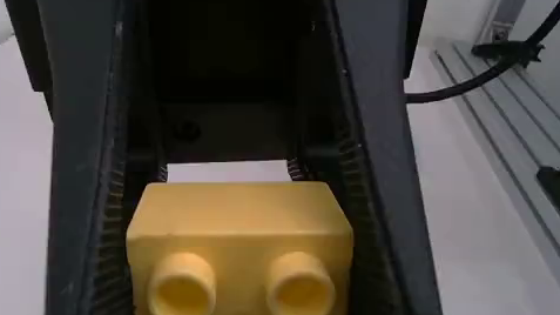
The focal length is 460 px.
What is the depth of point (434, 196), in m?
0.484
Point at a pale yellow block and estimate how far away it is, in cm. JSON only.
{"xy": [241, 266], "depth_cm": 6.1}
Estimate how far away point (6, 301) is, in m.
0.318
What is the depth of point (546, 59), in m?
0.784
